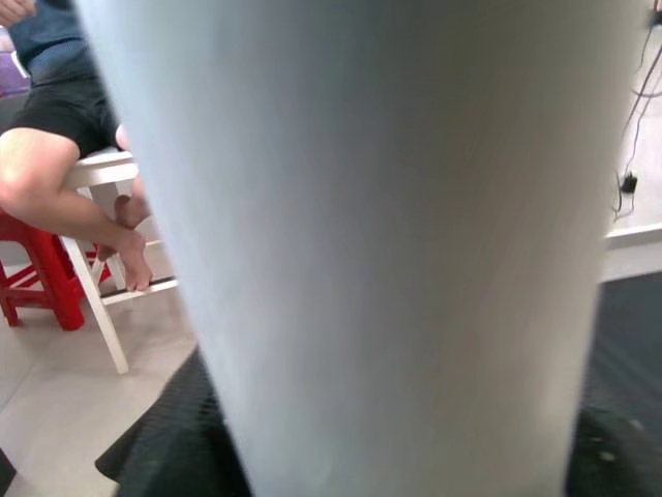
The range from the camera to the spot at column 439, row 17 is 1.5 in.
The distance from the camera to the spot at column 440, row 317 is 1.9 in.
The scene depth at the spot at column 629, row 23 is 1.6 in.
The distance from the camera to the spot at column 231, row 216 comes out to 1.9 in.
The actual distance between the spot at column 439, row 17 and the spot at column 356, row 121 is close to 0.5 in.
